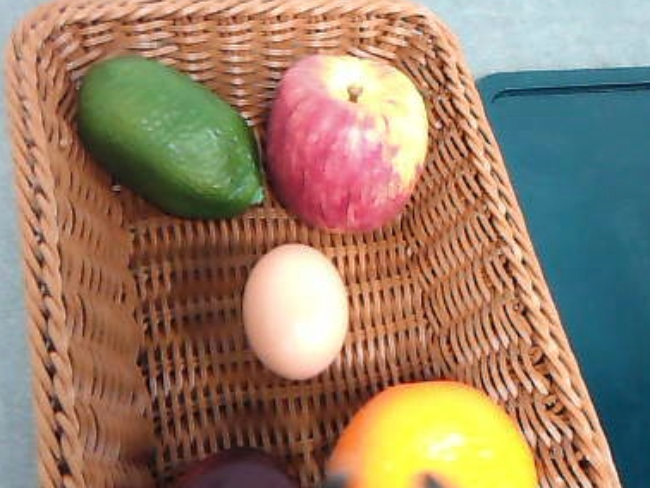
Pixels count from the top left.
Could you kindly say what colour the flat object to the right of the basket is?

Dark teal

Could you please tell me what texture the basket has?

A woven, wicker-like texture

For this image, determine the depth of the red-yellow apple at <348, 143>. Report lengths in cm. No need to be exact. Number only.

32

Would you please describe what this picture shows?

A brown basket holds a green avocado-like fruit, a red and yellow apple, a pale egg, an orange-yellow fruit and a dark purple item, with a teal flat object beside it.

